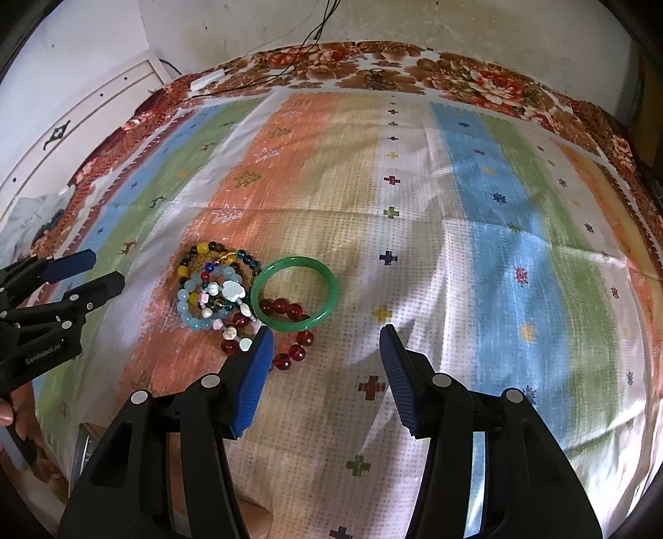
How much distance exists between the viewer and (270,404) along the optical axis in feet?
0.548

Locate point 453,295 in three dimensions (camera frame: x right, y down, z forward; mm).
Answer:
(106, 21, 200)

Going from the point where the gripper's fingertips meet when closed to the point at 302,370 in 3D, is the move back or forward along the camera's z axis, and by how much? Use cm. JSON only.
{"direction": "forward", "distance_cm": 5.2}

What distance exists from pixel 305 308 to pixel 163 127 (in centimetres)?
71.8

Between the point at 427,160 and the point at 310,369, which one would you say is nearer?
the point at 310,369

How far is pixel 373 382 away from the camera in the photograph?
16.9cm

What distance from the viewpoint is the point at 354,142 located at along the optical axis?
1.132 feet

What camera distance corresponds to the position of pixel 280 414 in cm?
16.2

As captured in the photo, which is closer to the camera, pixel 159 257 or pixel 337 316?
pixel 337 316

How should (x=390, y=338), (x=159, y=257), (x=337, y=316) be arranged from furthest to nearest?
(x=159, y=257) > (x=337, y=316) > (x=390, y=338)

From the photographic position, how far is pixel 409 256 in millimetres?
225

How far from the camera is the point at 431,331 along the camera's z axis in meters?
0.186

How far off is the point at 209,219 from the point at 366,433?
11.03 inches

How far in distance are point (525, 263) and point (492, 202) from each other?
91 millimetres

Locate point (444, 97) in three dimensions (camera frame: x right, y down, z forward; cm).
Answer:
(28.0, -42.8, 47.0)

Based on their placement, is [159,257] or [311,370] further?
[159,257]

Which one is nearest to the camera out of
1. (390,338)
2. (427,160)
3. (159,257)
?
(390,338)

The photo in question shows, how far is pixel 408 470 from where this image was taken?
0.413ft

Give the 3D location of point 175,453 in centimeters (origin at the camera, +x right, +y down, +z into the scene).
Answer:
(-12.7, 14.9, 13.9)

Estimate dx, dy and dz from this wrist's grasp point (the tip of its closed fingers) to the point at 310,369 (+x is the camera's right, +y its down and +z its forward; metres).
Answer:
(-0.016, 0.037, 0.052)

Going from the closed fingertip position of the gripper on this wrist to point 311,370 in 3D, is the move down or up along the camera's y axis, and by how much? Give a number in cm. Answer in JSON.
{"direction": "down", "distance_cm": 3.7}

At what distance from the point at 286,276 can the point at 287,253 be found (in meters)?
0.026

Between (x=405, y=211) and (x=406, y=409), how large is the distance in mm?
219

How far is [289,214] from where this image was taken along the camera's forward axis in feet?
0.885

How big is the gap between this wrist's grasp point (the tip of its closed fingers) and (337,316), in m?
0.072

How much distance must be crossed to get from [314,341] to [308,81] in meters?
0.682

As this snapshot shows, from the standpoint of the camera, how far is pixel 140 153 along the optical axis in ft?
1.489
